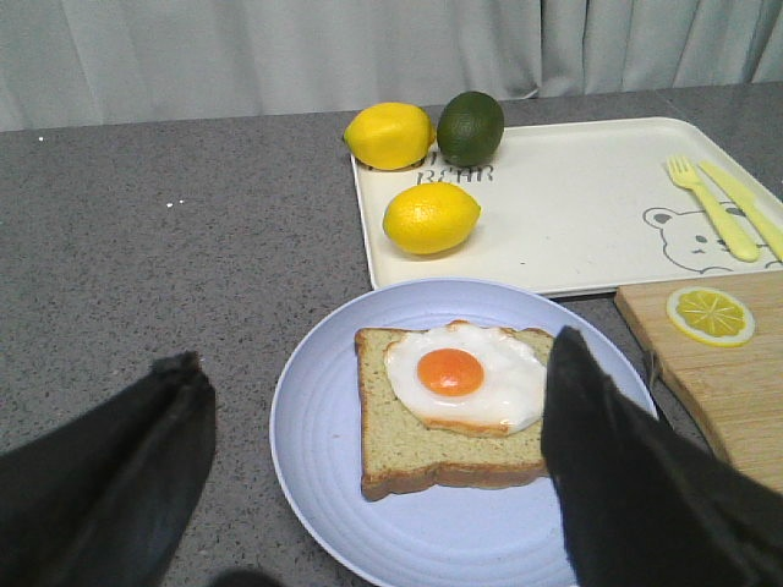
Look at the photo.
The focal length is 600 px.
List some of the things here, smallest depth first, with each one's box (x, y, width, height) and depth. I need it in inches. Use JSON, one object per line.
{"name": "light blue plate", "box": [270, 279, 383, 308], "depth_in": 12.7}
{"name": "bread slice", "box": [355, 328, 198, 173], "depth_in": 13.3}
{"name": "fried egg", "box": [384, 320, 162, 117], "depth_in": 14.3}
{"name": "wooden cutting board", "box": [615, 270, 168, 223], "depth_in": 14.8}
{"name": "lemon slice", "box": [667, 286, 89, 61], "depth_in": 16.8}
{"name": "yellow lemon", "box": [383, 182, 98, 72], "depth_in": 18.8}
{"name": "white tray", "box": [352, 117, 431, 180], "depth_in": 22.2}
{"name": "yellow knife", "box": [699, 161, 84, 99], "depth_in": 22.8}
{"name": "yellow lemon", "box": [344, 103, 92, 67], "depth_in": 23.0}
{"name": "yellow fork", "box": [667, 157, 93, 105], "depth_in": 23.7}

